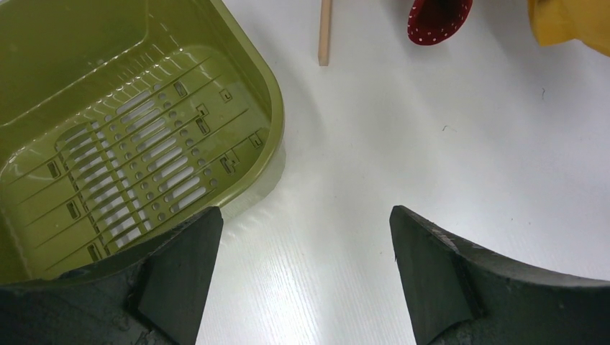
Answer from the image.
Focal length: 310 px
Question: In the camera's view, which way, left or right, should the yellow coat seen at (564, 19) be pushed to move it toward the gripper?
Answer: Left.

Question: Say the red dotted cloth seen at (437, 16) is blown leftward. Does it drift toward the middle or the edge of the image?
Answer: The middle.

